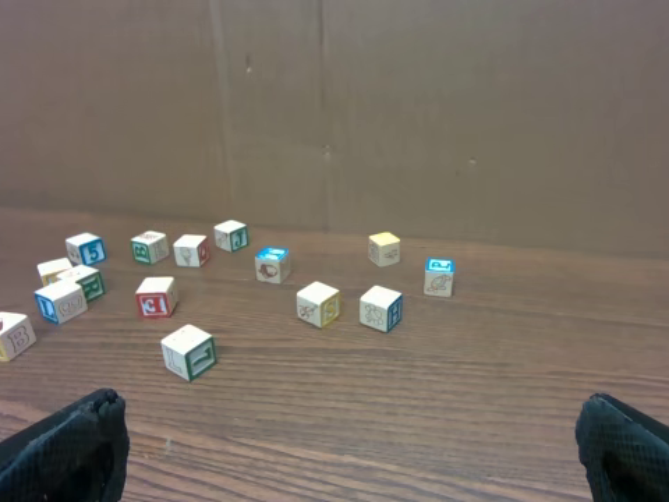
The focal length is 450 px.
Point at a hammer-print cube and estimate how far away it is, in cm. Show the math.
Pixel: (158, 292)
Opposite edges: (156, 278), (156, 317)
Span in the image = 317 − 278 = 39 px
Actual span ≈ 3.9 cm
Depth = focal length × actual span / span in the image = 450 × 3.9 / 39 = 45.0 cm
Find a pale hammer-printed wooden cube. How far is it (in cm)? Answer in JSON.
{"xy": [2, 335], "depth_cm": 38.1}
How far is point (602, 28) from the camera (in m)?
0.491
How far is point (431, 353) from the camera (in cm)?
40.5
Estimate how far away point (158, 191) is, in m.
0.692
